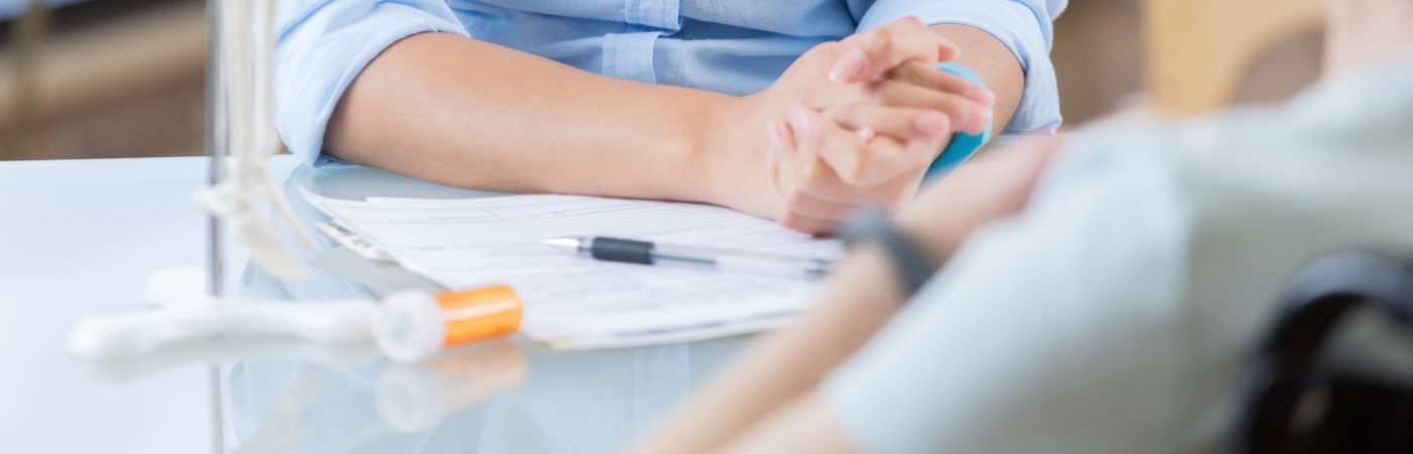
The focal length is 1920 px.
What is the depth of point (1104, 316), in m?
0.535
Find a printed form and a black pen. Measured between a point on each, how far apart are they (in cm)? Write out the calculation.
Printed form: at (581, 278), depth: about 92.7 cm
Black pen: at (688, 256), depth: about 95.6 cm
Difference across the image: about 5.2 cm
Depth difference = 95.6 - 92.7 = 2.9 cm
Straight-line distance = sqrt(difference across the image^2 + depth difference^2) = sqrt(5.2^2 + 2.9^2) = 6.0 cm
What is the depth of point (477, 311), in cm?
84.5
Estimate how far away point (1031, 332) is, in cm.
53.9
